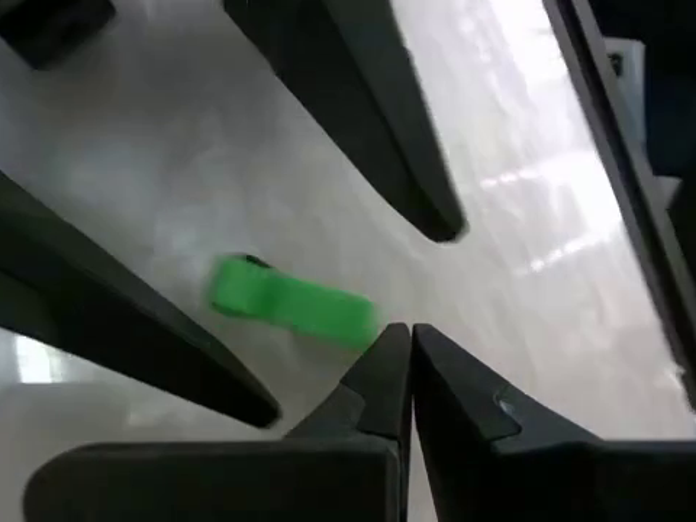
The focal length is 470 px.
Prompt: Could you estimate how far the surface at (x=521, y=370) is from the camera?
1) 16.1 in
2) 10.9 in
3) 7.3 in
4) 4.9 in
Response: 4

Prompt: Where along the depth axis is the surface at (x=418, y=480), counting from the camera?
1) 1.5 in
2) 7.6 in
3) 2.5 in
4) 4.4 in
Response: 4

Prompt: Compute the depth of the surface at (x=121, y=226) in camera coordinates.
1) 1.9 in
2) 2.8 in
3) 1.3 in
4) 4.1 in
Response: 4

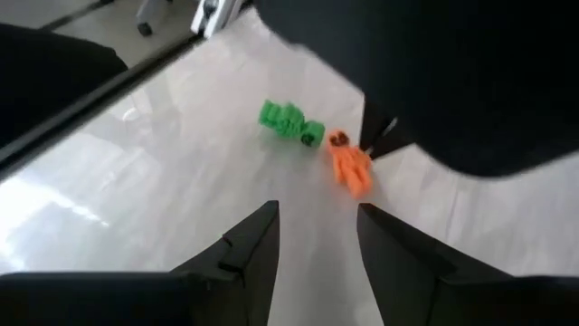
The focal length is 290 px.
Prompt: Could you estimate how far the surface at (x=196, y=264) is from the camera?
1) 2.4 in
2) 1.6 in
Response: 1

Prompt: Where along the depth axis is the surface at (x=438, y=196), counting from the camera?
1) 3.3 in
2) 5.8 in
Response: 2

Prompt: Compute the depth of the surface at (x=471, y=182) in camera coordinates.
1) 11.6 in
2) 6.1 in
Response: 2

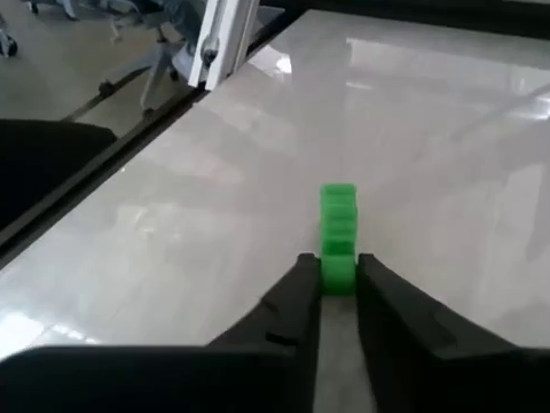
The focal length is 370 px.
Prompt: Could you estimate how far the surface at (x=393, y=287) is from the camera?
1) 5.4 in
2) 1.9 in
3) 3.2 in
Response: 3

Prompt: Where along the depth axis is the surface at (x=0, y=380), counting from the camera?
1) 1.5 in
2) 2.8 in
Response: 1

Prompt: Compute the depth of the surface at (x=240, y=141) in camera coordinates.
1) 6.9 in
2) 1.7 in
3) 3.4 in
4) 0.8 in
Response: 1

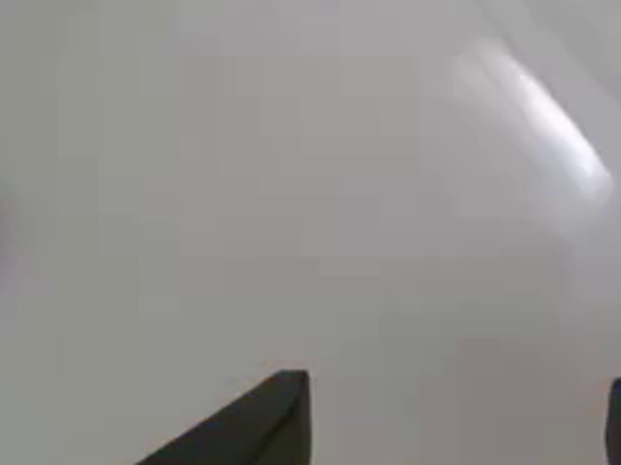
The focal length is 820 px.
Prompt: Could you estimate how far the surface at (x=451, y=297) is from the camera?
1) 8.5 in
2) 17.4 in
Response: 1

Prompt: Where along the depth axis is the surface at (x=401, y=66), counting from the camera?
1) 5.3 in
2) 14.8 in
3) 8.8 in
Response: 3

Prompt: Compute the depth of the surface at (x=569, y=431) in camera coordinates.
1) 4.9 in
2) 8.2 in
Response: 2

